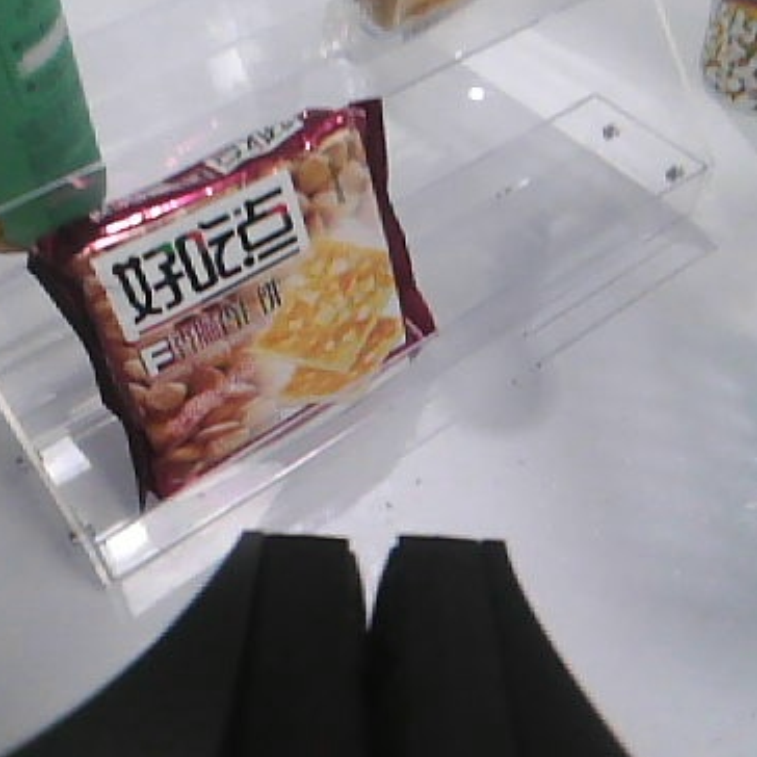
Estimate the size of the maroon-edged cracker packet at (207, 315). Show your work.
Actual size ~ 13.5 cm
Edges: (95, 371), (397, 222)
Size in pixels = sqrt((397 - 95)**2 + (371 - 222)**2) = 337 px
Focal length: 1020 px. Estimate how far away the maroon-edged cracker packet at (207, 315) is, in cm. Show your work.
Depth = focal length * actual size / size in pixels = 1020 * 13.5 / 337 = 40.9 cm
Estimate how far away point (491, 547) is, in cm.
11.2
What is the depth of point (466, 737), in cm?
7.9
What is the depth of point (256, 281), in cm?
37.9
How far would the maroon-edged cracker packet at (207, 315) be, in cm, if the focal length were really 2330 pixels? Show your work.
Depth = focal length * actual size / size in pixels = 2330 * 13.5 / 337 = 93.3 cm
